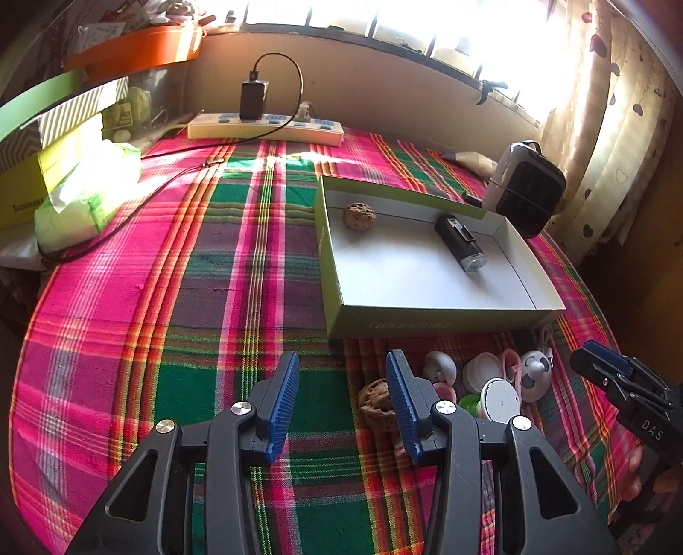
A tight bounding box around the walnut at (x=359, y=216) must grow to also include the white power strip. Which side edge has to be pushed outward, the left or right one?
Left
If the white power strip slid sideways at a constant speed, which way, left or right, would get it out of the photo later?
Right
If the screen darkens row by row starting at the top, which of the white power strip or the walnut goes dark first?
The white power strip
